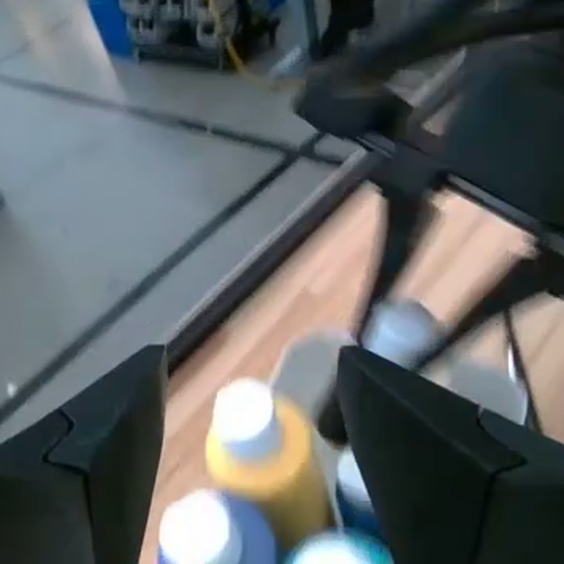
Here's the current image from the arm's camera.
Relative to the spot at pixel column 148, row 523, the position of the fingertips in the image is higher.
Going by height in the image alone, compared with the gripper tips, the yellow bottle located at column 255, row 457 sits lower.
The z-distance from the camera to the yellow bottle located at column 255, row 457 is 217 mm.
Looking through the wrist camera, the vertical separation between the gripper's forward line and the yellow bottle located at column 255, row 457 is 88 mm down.
